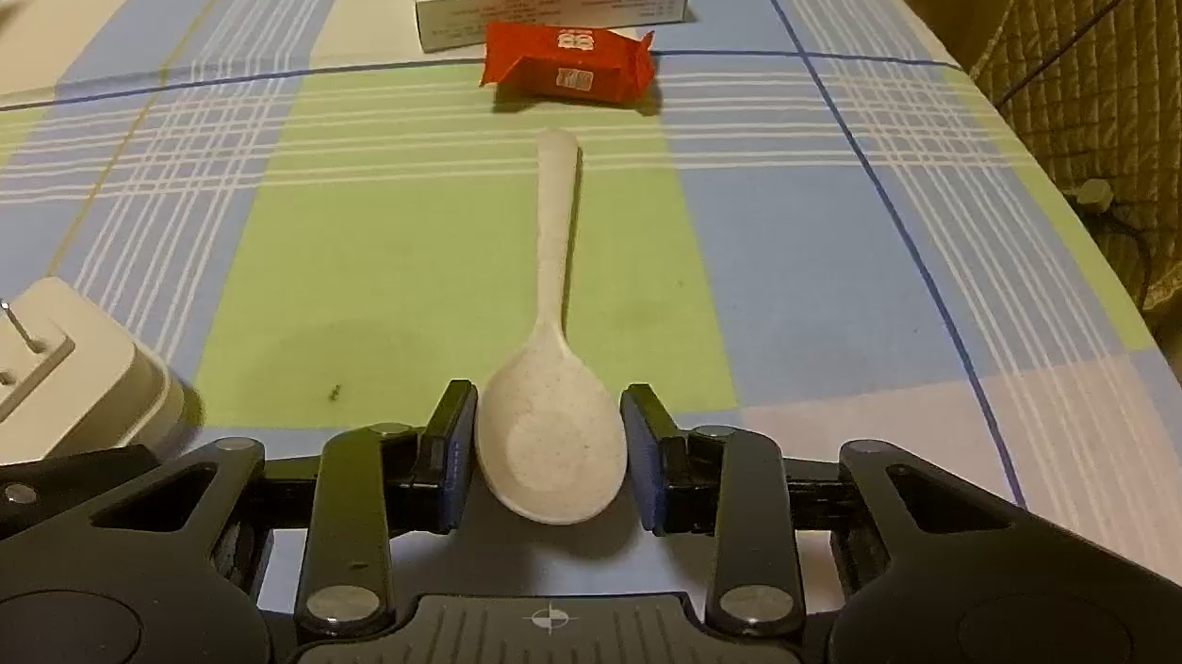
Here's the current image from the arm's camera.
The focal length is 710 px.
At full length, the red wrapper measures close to 66 mm.
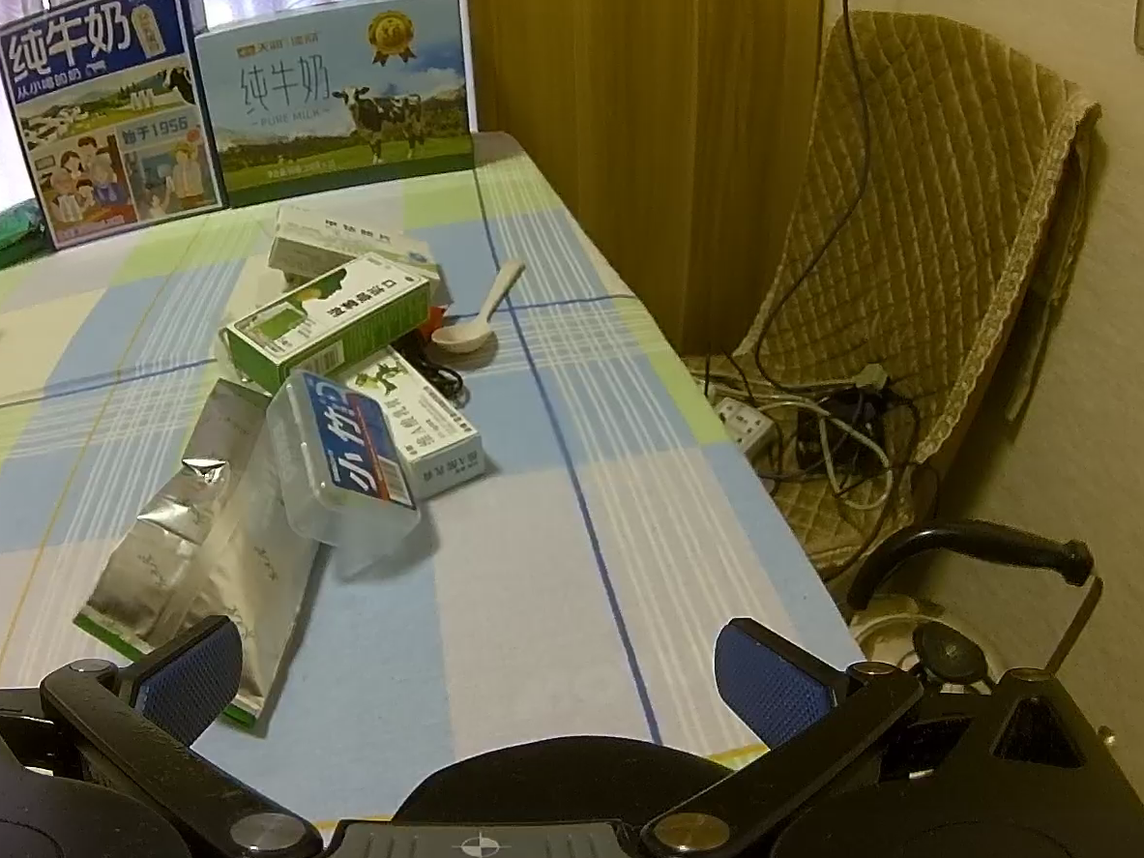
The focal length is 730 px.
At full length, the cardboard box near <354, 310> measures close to 128 mm.
